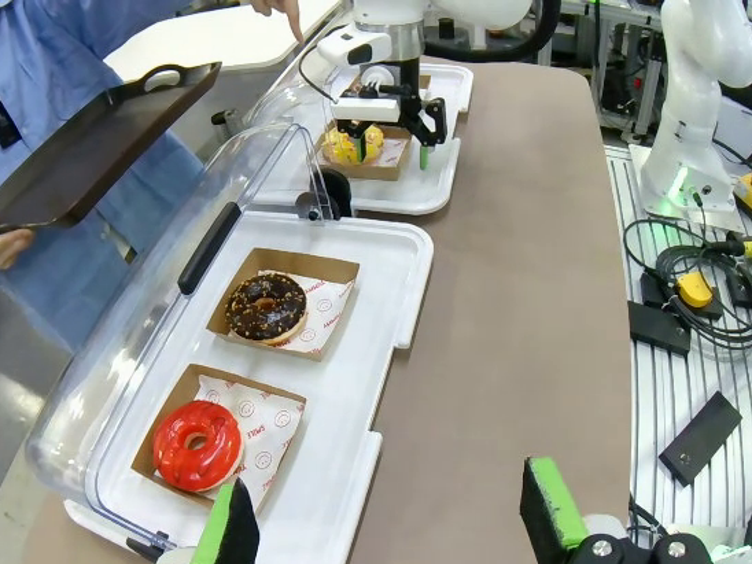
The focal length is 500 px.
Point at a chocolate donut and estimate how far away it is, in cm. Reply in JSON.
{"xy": [265, 312], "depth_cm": 54.5}
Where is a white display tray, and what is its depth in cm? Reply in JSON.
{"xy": [310, 511], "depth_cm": 43.3}
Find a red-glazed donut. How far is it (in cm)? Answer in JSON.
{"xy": [192, 470], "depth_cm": 43.8}
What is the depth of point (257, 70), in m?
1.105
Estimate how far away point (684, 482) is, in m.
0.512
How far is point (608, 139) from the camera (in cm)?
218.6
